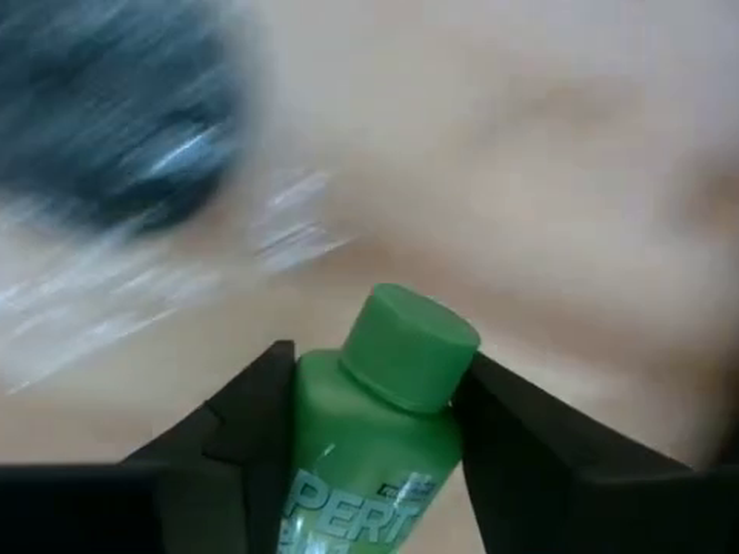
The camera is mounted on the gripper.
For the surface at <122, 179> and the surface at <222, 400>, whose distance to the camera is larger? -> The surface at <122, 179>.
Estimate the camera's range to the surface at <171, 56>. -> About 11.6 centimeters.
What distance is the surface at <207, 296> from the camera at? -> About 14.0 centimeters.
